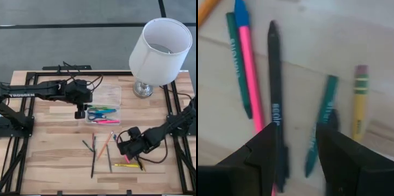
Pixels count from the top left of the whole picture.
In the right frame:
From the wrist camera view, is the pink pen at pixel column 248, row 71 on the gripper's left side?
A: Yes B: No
A: Yes
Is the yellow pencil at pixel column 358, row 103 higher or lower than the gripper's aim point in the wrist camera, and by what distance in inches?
up by 0.2 inches
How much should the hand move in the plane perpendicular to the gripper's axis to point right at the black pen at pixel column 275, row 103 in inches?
left by 0.6 inches, up by 0.1 inches
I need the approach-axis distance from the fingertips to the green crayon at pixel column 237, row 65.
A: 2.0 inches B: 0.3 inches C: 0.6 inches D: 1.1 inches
A: 2.0 inches
